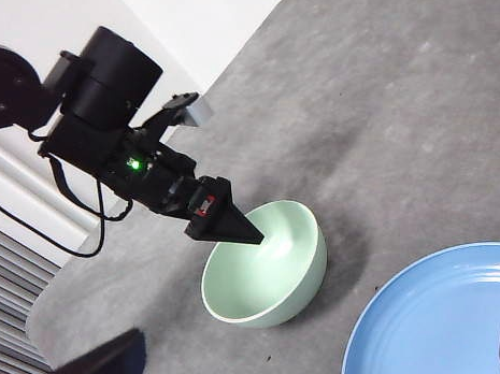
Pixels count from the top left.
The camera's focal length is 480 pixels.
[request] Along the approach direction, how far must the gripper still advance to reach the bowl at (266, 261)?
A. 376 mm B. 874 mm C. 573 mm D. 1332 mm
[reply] A
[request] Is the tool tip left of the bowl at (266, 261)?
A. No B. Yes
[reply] A
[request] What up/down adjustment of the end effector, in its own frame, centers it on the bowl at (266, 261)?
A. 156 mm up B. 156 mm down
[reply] B
